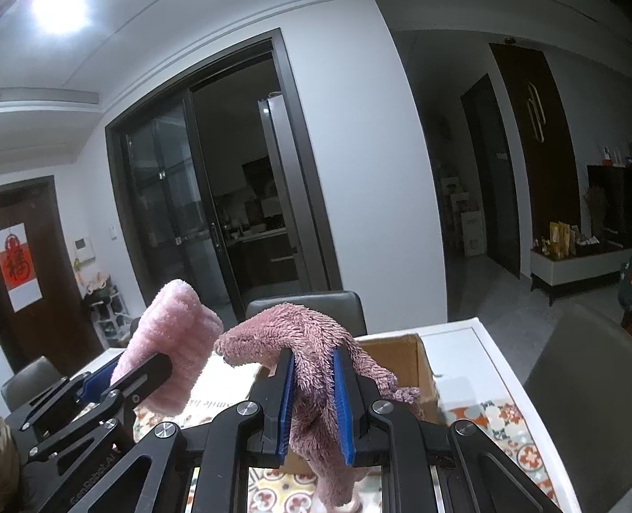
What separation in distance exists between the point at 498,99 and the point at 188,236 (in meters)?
2.90

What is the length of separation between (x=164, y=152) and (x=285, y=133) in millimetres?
890

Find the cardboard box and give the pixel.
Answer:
[415, 364]

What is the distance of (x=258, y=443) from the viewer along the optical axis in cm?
6.1

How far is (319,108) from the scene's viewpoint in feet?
4.25

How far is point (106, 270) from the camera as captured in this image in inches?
74.02

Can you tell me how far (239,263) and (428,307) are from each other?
2.77m

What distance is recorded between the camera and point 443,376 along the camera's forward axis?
17.73 inches

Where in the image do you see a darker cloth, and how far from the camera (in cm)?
(304,355), 11.5 cm

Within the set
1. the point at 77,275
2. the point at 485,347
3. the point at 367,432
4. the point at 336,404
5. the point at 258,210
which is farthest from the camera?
the point at 258,210

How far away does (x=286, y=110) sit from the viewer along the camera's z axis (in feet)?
4.54

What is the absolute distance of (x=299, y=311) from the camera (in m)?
0.13

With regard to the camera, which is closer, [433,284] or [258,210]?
[433,284]

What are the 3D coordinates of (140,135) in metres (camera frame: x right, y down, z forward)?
(-1.328, -0.969, 1.634)

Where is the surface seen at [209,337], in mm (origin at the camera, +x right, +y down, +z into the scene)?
(-71, 53, 166)

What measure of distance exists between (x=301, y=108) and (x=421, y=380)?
1394 mm

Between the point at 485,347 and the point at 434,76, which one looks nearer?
the point at 485,347

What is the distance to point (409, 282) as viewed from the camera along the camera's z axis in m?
1.44

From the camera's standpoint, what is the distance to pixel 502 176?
227.2 cm
